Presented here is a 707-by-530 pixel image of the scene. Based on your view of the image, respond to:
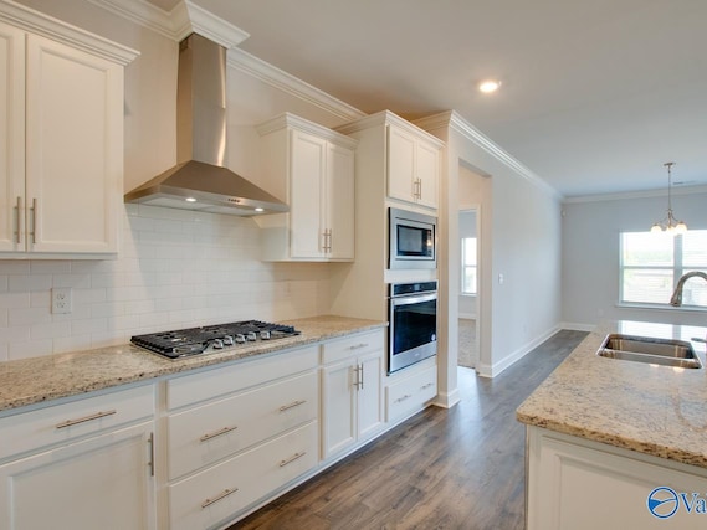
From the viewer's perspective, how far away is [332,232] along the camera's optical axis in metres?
2.78

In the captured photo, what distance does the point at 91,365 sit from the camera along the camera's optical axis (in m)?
1.64

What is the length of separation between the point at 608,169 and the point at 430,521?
524 centimetres

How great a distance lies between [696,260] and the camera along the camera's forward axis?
20.0 ft

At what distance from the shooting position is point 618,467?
984 mm

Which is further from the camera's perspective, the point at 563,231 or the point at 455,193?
the point at 563,231

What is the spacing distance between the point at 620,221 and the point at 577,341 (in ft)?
8.23

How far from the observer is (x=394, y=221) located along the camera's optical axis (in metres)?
2.86

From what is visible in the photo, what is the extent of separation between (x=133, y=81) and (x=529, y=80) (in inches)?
103

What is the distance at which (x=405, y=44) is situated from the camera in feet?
7.65

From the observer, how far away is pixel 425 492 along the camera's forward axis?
2.21m

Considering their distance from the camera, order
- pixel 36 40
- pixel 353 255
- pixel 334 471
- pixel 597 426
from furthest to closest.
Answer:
pixel 353 255 → pixel 334 471 → pixel 36 40 → pixel 597 426

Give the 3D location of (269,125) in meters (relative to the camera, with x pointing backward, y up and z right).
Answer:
(-2.55, 0.94, -0.57)

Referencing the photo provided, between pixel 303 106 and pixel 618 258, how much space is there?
6.67 m

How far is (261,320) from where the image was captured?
105 inches

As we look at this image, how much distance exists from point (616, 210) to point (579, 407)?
7234mm

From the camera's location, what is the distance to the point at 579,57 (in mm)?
2405

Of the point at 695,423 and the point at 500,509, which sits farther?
the point at 500,509

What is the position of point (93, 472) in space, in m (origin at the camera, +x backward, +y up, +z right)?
(-1.46, -0.79, -0.98)

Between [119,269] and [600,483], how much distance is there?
225cm

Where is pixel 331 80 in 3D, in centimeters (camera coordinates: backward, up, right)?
(-283, 140, -16)

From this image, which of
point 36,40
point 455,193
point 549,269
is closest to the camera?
point 36,40

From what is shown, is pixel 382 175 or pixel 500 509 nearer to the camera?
pixel 500 509
